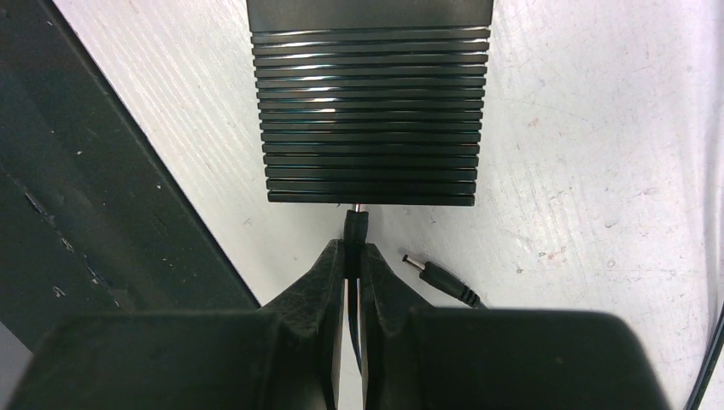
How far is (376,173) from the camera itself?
11.7 centimetres

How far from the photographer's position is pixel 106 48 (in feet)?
0.438

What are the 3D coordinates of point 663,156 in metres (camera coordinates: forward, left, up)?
(0.127, -0.106, 0.017)

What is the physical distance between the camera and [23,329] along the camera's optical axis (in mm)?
190

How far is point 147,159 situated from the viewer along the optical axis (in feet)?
0.489

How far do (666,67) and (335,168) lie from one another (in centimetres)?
11.0

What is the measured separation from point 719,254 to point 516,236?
0.246 ft

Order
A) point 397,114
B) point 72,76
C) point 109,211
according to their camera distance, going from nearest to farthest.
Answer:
point 397,114 → point 72,76 → point 109,211

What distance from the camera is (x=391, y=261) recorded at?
155mm

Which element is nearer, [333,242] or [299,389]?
[299,389]

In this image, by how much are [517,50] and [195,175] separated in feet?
0.417

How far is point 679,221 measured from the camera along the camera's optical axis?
135mm

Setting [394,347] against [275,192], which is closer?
[394,347]

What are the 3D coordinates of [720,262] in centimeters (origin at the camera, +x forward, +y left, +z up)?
(14.0, -13.8, -2.2)

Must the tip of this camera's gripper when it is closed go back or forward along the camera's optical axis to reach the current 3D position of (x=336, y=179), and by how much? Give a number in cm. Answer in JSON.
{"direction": "back", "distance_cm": 3.0}

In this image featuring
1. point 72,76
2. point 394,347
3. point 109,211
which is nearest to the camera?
point 394,347

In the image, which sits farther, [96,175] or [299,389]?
[96,175]

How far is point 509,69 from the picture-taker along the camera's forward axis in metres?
0.122

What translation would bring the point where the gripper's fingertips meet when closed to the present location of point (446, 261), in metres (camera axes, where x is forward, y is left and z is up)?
(0.003, -0.039, -0.005)

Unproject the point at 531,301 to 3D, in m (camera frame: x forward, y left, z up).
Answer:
(0.155, -0.073, -0.041)

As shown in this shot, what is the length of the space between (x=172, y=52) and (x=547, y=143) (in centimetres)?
13.8

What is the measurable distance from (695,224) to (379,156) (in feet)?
0.399

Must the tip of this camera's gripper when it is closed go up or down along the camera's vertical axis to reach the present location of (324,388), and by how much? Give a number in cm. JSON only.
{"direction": "down", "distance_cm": 1.7}

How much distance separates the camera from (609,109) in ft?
0.405

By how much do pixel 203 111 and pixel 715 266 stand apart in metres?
0.204

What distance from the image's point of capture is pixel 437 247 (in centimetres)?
15.0

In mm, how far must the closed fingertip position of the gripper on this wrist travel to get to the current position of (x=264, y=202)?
40
